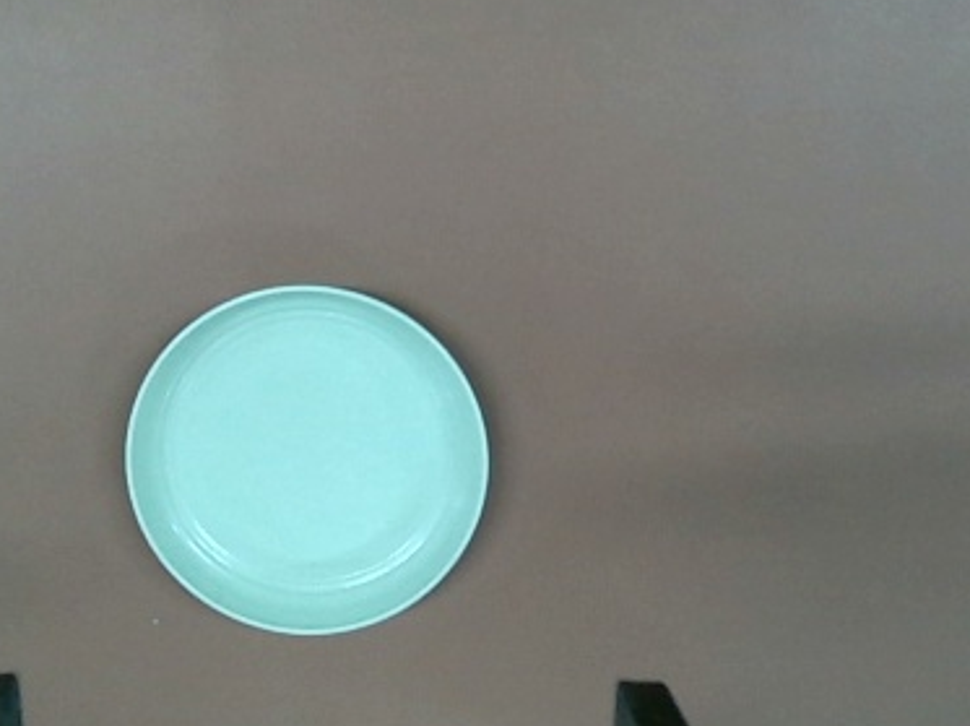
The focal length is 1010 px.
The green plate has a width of 0.199 meters.
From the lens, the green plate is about 0.569 meters away.
